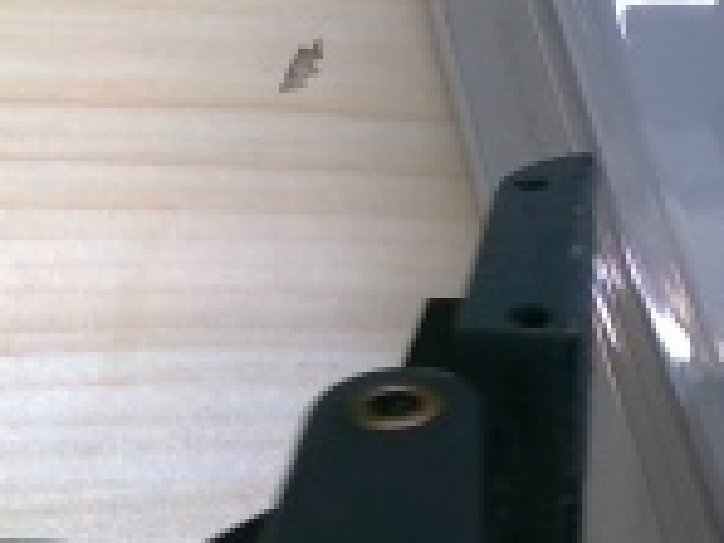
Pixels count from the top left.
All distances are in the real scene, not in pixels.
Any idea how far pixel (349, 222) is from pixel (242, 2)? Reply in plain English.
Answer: It's about 6.1 cm.
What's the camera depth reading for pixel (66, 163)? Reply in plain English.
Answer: About 21.8 cm from the camera.
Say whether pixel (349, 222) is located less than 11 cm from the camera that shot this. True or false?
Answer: False
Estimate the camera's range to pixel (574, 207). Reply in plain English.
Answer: The camera is 9.6 cm from pixel (574, 207).
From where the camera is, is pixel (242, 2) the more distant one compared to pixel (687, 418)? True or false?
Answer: True
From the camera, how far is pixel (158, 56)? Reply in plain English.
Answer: 23.3 cm, roughly.
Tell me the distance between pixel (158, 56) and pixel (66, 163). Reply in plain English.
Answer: About 3.1 cm, straight-line.
